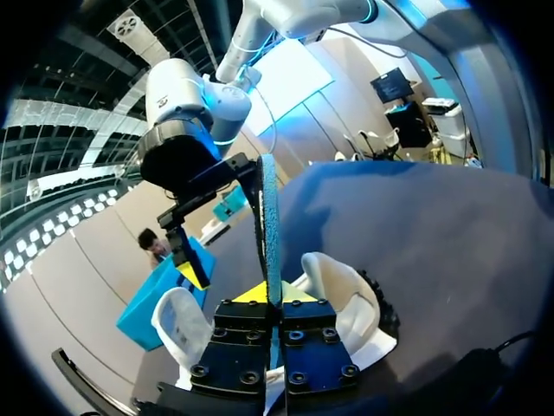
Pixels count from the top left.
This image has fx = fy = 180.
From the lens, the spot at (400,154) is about one hundred ninety-one centimetres away.
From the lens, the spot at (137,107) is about three hundred forty-two centimetres away.
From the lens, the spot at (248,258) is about fifty-one centimetres away.
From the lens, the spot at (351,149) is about two hundred one centimetres away.
